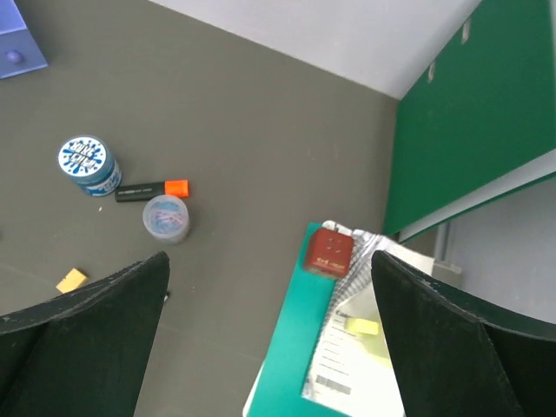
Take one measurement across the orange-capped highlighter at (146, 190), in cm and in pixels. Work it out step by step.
True span ≈ 10.7 cm
Endpoints: (114, 193), (188, 188)
Span in the image = √((188 - 114)² + (193 - 188)²) = 74 px
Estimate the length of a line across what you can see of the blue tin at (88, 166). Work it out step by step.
True span ≈ 6.1 cm
Endpoints: (74, 182), (107, 148)
Span in the image = √((107 - 74)² + (182 - 148)²) = 47 px
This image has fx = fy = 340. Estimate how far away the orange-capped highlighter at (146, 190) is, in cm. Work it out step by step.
Distance from the camera = focal length × true span / span in the image = 340 × 10.7 / 74 = 49.2 cm
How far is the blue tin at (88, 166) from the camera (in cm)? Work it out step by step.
Distance from the camera = focal length × true span / span in the image = 340 × 6.1 / 47 = 44.1 cm
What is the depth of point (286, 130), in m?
0.60
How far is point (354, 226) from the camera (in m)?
0.56
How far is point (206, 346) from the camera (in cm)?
46.5
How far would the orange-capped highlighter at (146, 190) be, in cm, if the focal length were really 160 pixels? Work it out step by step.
Distance from the camera = focal length × true span / span in the image = 160 × 10.7 / 74 = 23.1 cm
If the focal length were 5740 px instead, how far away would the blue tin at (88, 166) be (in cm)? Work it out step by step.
Distance from the camera = focal length × true span / span in the image = 5740 × 6.1 / 47 = 745.0 cm
